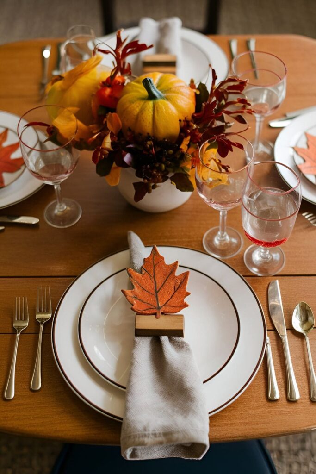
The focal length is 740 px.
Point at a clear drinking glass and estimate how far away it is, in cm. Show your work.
Position in the image: (51, 158)
Endpoints: (40, 106), (65, 226)
Size in pixels = sqrt((65 - 40)^2 + (226 - 106)^2) = 123 px
Actual size: about 19.6 cm
Distance from the camera = focal length * actual size / size in pixels = 740 * 19.6 / 123 = 117.9 cm
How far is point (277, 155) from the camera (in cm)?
121.6
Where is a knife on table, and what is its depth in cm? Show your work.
Position in the image: (282, 334)
Endpoints: (271, 281), (295, 401)
Size in pixels = sqrt((295 - 271)^2 + (401 - 281)^2) = 122 px
Actual size: about 16.9 cm
Distance from the camera = focal length * actual size / size in pixels = 740 * 16.9 / 122 = 102.5 cm
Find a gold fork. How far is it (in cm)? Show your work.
Position in the image: (41, 319)
Endpoints: (35, 389), (45, 287)
Size in pixels = sqrt((45 - 35)^2 + (389 - 287)^2) = 102 px
Actual size: about 14.5 cm
Distance from the camera = focal length * actual size / size in pixels = 740 * 14.5 / 102 = 105.2 cm
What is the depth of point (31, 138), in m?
1.240
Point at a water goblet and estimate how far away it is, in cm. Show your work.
Position in the image: (222, 192)
Endpoints: (219, 257), (235, 136)
Size in pixels = sqrt((235 - 219)^2 + (257 - 136)^2) = 122 px
Actual size: about 17.7 cm
Distance from the camera = focal length * actual size / size in pixels = 740 * 17.7 / 122 = 107.4 cm
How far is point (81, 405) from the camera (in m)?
0.958
